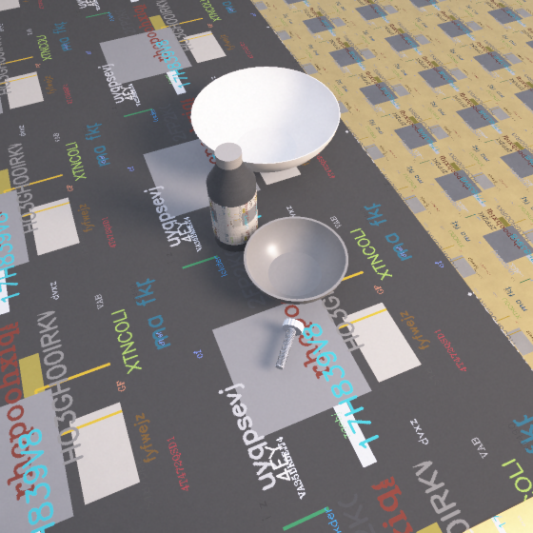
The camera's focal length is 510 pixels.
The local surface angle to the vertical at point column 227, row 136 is 52°.
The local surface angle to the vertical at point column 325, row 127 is 39°.
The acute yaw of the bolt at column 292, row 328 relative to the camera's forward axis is 19°.
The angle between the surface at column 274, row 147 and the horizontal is 0°.
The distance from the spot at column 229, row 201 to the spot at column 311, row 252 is 5 in.
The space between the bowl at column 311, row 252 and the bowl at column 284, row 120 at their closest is 3 in.
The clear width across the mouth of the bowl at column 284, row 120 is 8 in.
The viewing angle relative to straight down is 35°.
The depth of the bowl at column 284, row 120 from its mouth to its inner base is 3 in.
